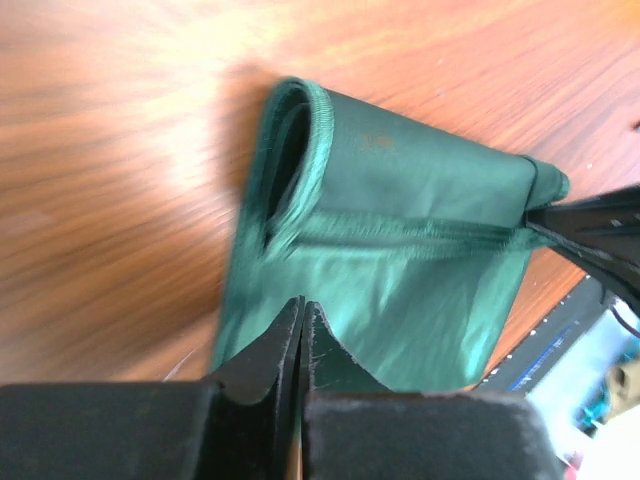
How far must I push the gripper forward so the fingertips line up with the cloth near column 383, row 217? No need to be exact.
roughly 0.05 m

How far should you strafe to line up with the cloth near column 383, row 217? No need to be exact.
0.04 m to the right

